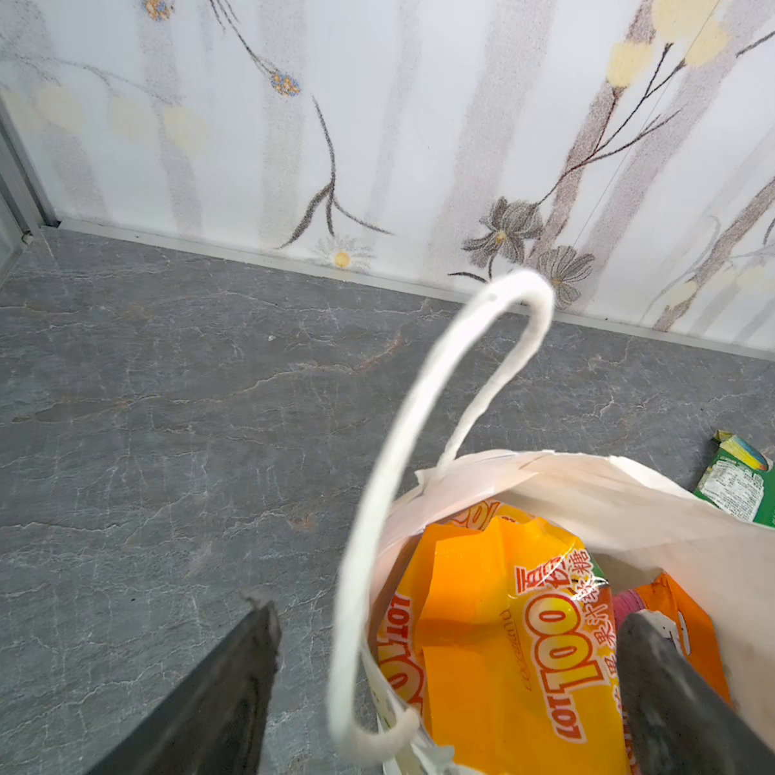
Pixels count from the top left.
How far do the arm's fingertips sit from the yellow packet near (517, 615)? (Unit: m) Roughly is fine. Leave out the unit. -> 0.13
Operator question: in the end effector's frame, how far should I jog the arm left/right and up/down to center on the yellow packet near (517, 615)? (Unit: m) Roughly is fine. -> right: 0.04, down: 0.10
